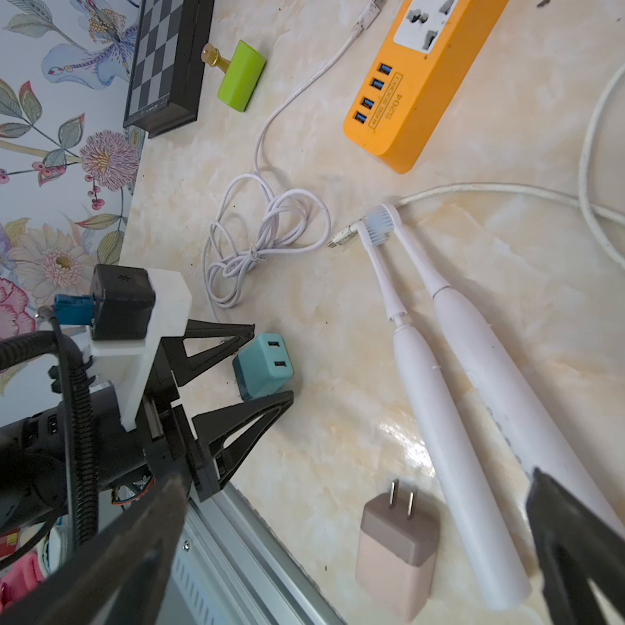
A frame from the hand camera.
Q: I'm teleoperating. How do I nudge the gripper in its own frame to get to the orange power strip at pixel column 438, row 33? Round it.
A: 2in to the right, 5in up, 7in forward
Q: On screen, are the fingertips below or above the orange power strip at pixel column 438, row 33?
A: below
